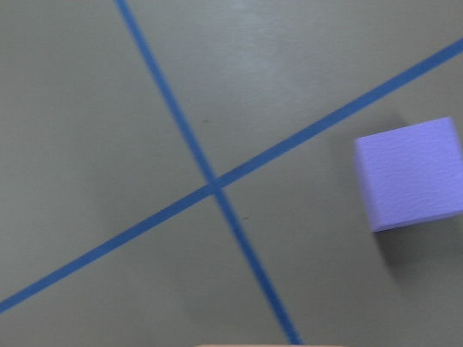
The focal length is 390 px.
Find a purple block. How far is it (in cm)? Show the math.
Location: (413, 170)
Endpoints: (403, 127), (426, 220)
Size in pixels = sqrt((426 - 403)^2 + (220 - 127)^2) = 96 px
Physical size ≈ 6.3 cm
Distance = focal length * physical size / size in pixels = 390 * 6.3 / 96 = 25.6 cm
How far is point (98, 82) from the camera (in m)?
0.39
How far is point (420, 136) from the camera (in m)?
0.26
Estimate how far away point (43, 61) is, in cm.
40.2
